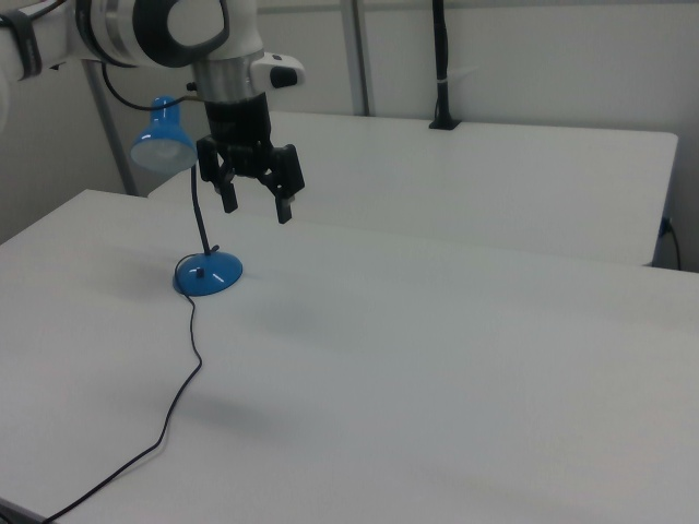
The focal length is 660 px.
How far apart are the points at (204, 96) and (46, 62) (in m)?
0.170
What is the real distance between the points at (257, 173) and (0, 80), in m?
0.332
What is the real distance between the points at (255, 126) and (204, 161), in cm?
11.3
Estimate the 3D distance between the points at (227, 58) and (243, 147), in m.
0.120
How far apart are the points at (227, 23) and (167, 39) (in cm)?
8.7
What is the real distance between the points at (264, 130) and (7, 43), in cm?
28.9
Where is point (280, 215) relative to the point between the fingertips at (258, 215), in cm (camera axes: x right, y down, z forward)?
3.3, 0.3, -3.7
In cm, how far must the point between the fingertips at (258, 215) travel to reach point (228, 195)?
5.0
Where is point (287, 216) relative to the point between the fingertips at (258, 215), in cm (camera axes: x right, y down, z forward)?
4.3, 0.4, -3.7
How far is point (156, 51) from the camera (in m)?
0.666
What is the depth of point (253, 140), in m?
0.805
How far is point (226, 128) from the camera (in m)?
0.793
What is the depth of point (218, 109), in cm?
78.4
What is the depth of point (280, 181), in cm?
85.1
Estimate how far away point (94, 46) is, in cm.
70.9
